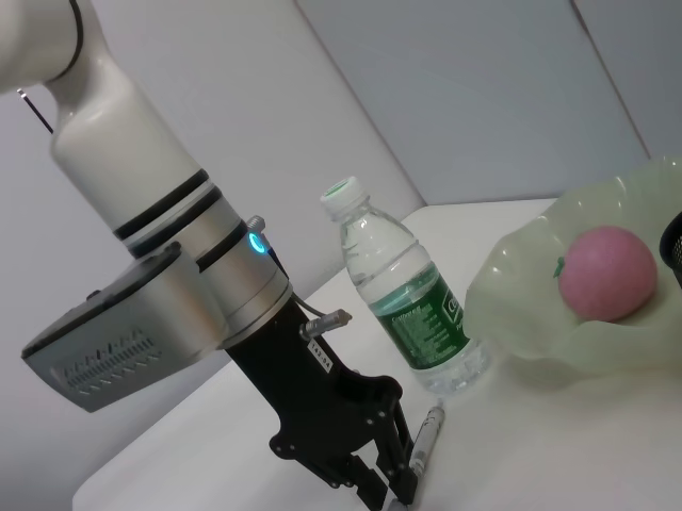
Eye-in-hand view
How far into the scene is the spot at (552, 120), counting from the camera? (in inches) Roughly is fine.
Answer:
That's 25in.
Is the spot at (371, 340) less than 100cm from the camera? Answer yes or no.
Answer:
Yes.
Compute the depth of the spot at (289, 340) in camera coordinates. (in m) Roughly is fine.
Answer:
Maybe 0.35m.
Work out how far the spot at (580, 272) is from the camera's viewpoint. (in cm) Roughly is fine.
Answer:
The spot at (580, 272) sits about 44cm away.
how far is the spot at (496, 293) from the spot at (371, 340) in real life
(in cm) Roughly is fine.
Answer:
It comes to 20cm.
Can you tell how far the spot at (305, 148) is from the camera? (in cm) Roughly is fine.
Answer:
About 89cm from the camera.
